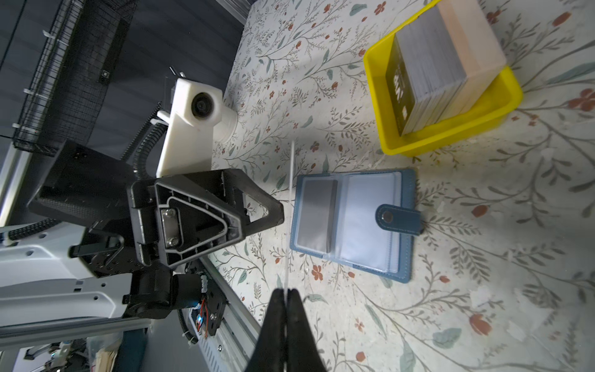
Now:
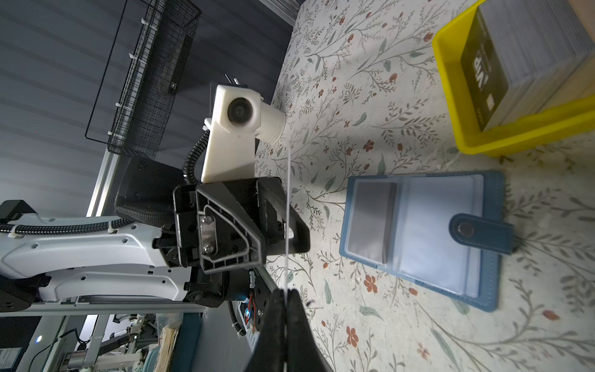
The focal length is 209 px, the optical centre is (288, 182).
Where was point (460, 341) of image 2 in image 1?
[386, 311]
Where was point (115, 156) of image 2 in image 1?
[25, 154]
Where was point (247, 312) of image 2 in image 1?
[199, 318]
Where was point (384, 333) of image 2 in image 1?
[329, 315]
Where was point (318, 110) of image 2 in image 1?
[269, 111]
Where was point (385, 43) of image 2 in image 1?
[328, 53]
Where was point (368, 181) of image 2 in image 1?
[314, 179]
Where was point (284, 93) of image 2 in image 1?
[235, 91]
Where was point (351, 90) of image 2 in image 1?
[299, 94]
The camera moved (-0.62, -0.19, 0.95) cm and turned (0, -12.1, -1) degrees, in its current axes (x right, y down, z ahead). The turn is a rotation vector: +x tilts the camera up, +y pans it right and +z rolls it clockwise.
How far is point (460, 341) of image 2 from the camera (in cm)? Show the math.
Same point in image 1: (386, 311)
Lens distortion: small, but non-square pixels can throw off triangulation
Depth by eye ≈ 16.8 cm
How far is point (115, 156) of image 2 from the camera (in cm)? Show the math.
Same point in image 1: (25, 154)
Lens distortion: small
Without the rotation = (25, 154) rotated by (0, 12.1, 1) degrees = (117, 156)
Parallax in x = 117 − 115 = 2 px, too small to triangulate
Depth by eye ≈ 56.5 cm
